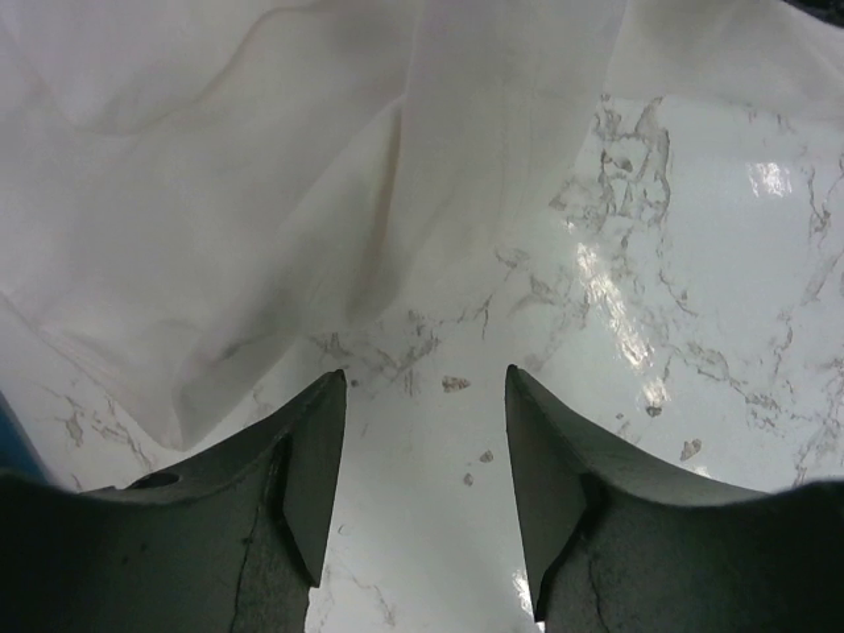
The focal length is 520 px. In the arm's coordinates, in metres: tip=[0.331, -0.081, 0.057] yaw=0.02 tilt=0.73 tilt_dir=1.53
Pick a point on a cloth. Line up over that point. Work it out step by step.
Cloth: pixel (232, 178)
Spot straight below the gripper: (418, 349)
Offset right in the image ≈ -0.064 m
Offset up in the image ≈ 0.062 m
Image right, in the arm's axes = (cos(yaw), sin(yaw)) = (cos(0.02), sin(0.02)) = (1.000, 0.020)
Image up, in the arm's axes = (-sin(yaw), cos(yaw)) = (-0.020, 1.000)
Move = offset right × image right + offset up × image up = -0.064 × (1.000, 0.020) + 0.062 × (-0.020, 1.000) = (-0.065, 0.061) m
Goal = tip + move = (0.331, -0.081) + (-0.065, 0.061) = (0.266, -0.020) m
Distance to move = √((-0.065)² + 0.061²) = 0.089 m
Already lined up (within 0.02 m)? 0.089 ≥ 0.02, so no
